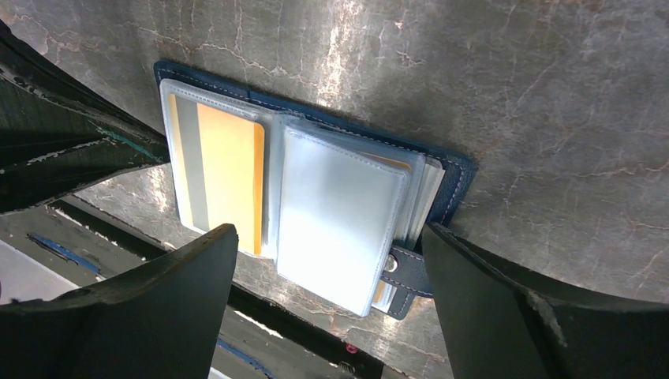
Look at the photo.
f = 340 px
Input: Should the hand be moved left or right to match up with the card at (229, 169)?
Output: My answer: left.
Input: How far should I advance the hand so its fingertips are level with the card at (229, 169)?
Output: 0.034 m more.
